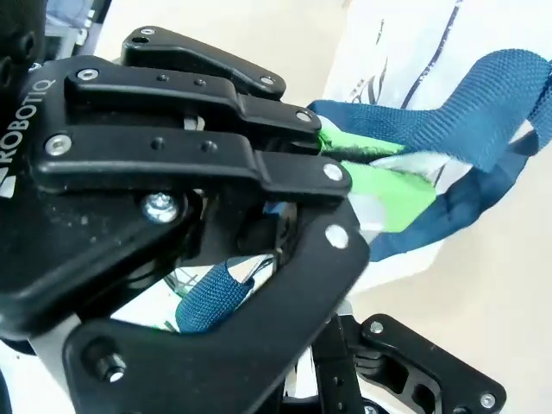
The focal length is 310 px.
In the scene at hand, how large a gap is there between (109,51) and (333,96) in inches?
14.99

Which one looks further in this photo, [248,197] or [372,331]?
[372,331]

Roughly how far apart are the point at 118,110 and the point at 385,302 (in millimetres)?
351

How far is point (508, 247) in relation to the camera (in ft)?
0.932

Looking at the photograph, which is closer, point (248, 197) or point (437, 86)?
point (248, 197)

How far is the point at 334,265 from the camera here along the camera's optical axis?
2.57 inches

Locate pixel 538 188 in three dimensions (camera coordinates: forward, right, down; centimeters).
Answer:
(25.9, 29.5, -2.8)

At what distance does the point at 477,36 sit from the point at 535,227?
8.84 inches

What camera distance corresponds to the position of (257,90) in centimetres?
9.9

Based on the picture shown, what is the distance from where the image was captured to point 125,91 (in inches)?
2.71

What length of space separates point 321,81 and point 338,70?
0.077ft

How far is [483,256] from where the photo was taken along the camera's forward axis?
297mm

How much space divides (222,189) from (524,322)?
42.3cm

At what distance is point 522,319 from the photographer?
28.8cm

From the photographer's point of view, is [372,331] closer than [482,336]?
Yes

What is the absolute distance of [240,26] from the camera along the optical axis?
1.108ft

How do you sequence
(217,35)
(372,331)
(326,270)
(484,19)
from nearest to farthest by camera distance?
(326,270) → (372,331) → (484,19) → (217,35)

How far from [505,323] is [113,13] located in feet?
2.463

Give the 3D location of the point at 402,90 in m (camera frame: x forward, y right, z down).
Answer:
(0.296, 0.134, -0.131)

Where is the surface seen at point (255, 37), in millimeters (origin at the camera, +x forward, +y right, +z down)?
(335, -25, -213)

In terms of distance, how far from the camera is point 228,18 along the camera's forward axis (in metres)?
0.340

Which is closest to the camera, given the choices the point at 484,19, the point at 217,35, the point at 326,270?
the point at 326,270

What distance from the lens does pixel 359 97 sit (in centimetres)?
31.2
